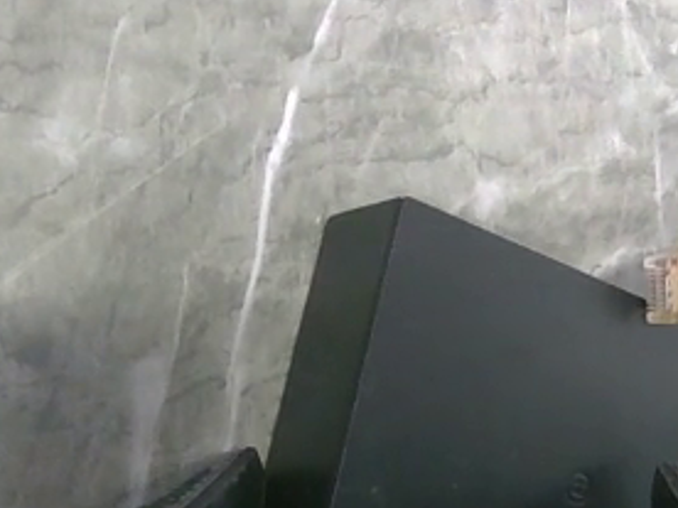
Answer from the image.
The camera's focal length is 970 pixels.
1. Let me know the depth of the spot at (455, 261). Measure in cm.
approximately 15.2 centimetres
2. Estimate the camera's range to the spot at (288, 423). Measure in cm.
approximately 15.4 centimetres
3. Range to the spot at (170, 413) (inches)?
approximately 5.9 inches
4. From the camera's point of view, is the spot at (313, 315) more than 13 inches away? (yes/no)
no
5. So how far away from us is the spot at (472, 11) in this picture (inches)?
approximately 7.3 inches
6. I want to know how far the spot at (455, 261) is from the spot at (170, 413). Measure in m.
approximately 0.050 metres
